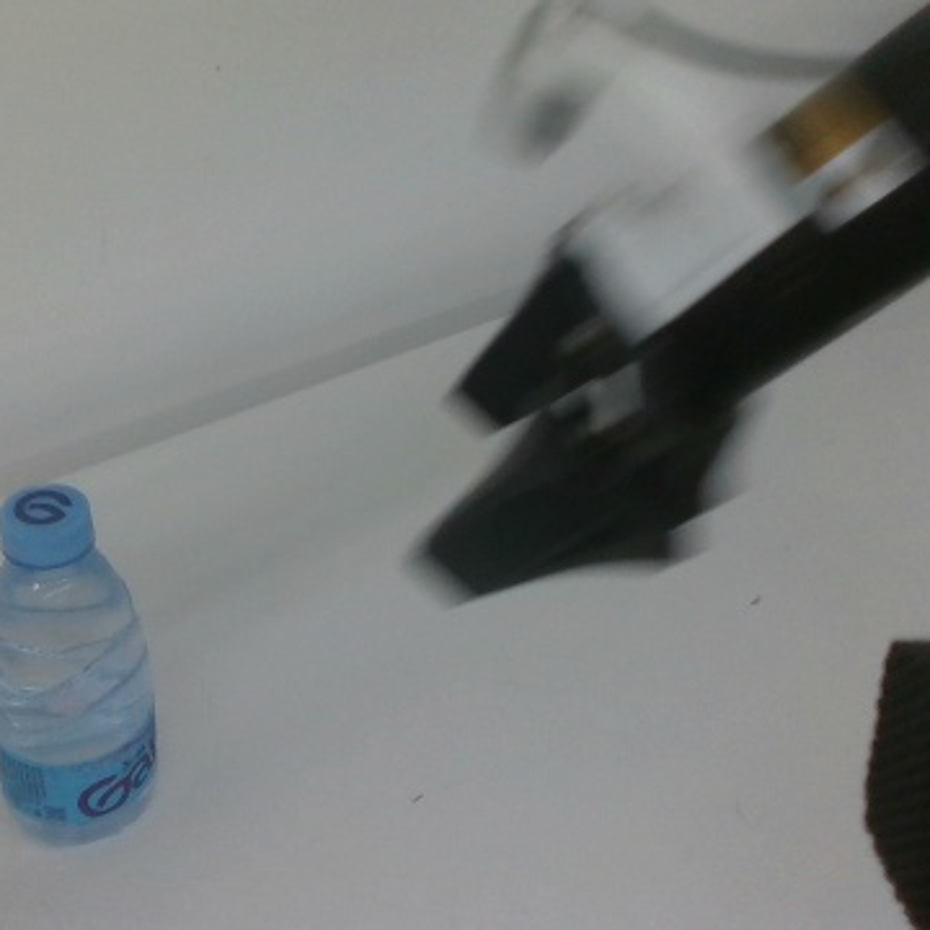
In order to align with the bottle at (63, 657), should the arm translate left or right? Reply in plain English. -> Left for the bottle at (63, 657).
